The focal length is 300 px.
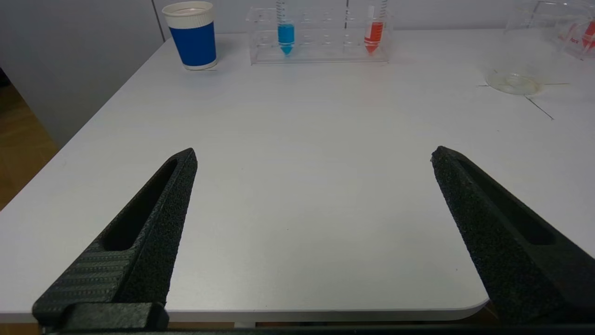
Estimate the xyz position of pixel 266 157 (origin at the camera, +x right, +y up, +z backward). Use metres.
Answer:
(-0.031, 0.009, -0.331)

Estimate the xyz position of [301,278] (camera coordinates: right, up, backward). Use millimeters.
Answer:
(6, -84, -222)

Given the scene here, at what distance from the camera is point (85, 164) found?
0.33m

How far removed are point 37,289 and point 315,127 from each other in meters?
0.30

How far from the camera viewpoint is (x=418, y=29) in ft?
2.14

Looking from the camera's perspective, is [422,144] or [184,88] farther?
[184,88]

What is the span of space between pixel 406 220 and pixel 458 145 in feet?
0.45

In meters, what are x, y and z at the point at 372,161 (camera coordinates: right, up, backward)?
(0.083, 0.004, -0.320)

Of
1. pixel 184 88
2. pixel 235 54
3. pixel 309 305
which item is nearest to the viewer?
pixel 309 305

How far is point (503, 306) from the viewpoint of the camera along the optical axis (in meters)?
0.08

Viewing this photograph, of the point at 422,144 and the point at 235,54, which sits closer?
the point at 422,144

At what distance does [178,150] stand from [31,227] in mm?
147

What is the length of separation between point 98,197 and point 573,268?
338 mm

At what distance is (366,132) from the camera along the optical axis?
1.184 feet

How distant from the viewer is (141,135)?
36.7 centimetres

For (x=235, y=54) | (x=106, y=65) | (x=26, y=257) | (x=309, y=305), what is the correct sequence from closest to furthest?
(x=309, y=305), (x=26, y=257), (x=235, y=54), (x=106, y=65)

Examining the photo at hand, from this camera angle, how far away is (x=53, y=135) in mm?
959

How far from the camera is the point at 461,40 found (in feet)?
1.94

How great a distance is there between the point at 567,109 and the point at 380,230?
340 mm

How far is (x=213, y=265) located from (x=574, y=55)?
690 mm

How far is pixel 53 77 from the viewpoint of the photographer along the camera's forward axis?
2.656 ft

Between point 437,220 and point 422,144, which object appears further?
point 422,144

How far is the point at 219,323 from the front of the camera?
0.21 m
